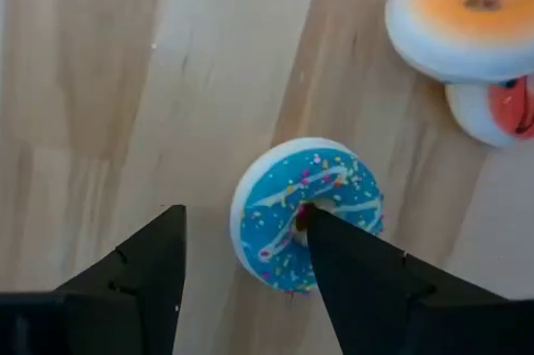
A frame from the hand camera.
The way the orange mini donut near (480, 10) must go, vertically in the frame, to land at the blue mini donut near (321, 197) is down.
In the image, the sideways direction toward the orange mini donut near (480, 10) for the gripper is right.
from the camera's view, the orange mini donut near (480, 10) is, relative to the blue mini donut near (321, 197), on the right.
